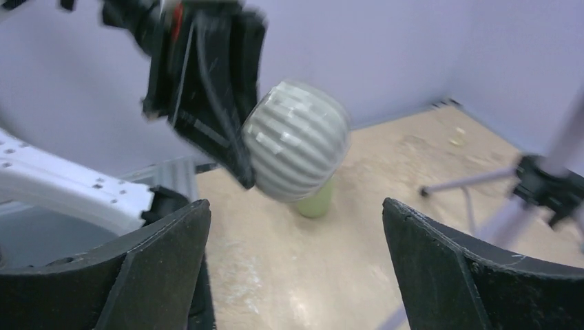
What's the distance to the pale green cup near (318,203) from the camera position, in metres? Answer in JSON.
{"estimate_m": 0.534}

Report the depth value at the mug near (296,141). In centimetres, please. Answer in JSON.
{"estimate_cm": 21.2}

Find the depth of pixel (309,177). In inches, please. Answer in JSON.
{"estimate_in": 8.7}

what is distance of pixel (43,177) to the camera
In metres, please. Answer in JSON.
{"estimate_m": 0.339}

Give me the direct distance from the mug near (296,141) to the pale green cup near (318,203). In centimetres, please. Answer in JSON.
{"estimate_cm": 33.5}

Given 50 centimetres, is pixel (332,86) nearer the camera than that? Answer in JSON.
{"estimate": false}

